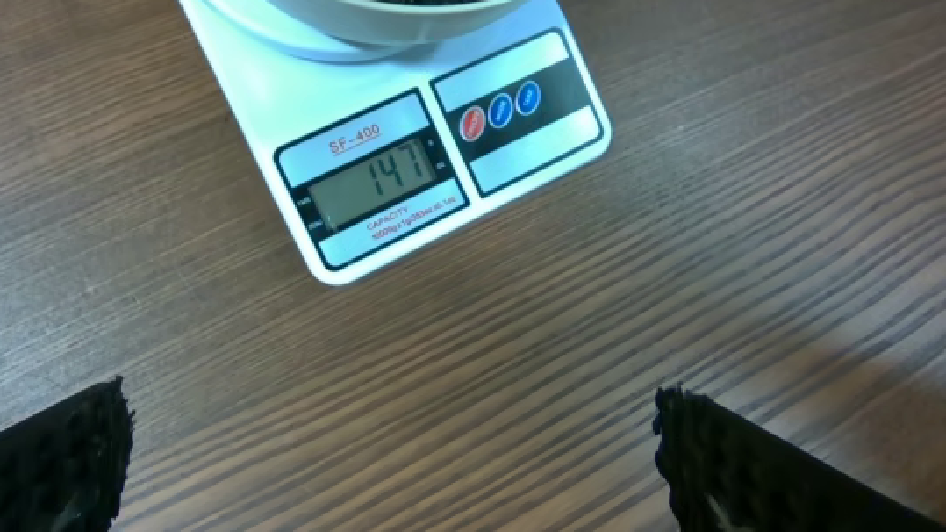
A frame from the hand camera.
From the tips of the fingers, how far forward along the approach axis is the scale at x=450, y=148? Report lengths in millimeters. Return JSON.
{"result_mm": 164}
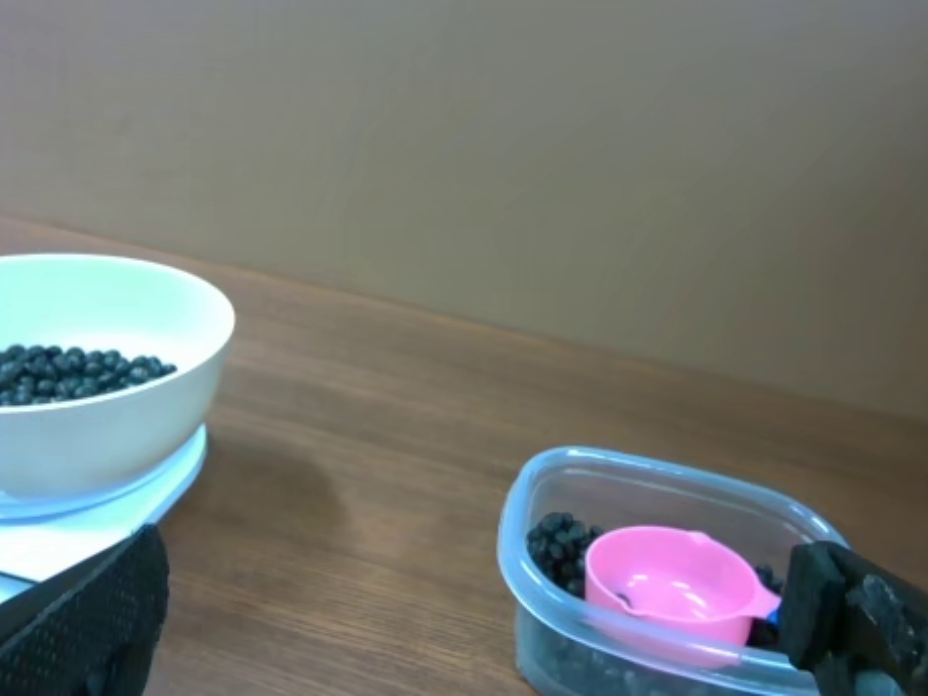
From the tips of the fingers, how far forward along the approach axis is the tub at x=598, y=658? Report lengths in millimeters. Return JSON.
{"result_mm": 107}
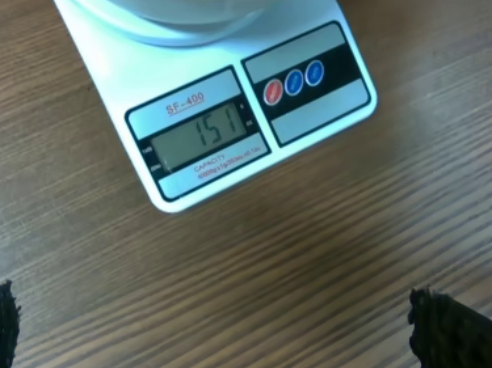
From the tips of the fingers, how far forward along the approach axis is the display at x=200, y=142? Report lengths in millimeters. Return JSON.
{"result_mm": 149}
